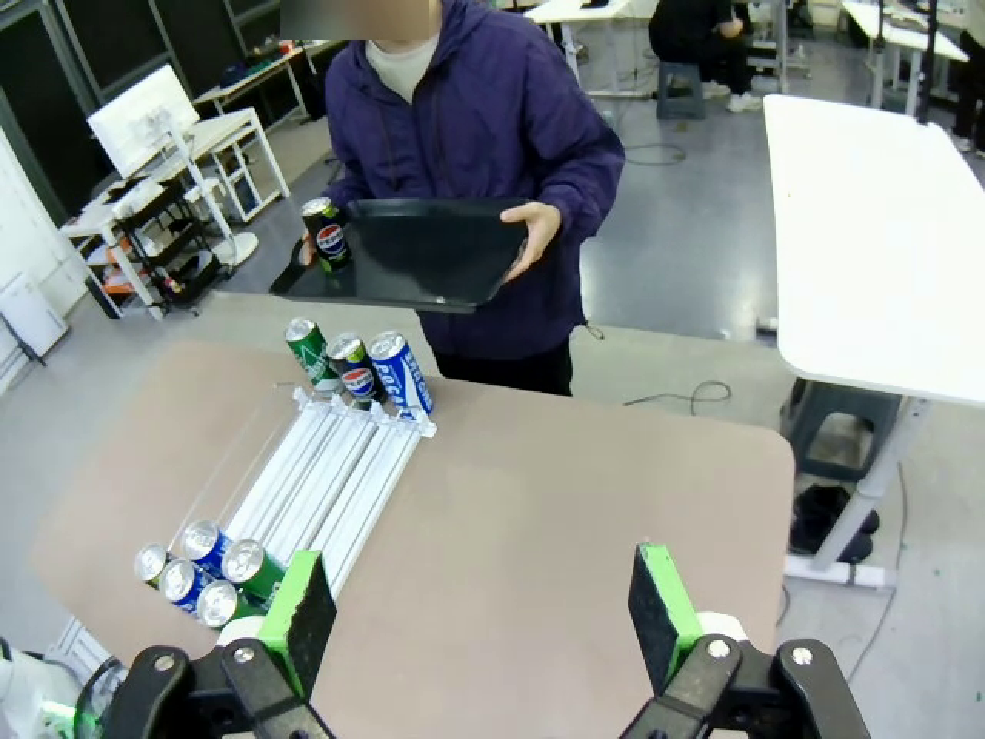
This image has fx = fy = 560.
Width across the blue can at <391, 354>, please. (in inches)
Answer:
2in
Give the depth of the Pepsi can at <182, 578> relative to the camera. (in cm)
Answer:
51cm
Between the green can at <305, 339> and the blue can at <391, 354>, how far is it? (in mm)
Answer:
160mm
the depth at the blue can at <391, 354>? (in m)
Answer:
0.69m
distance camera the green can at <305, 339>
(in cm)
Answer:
76cm
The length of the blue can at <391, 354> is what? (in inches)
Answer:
4in
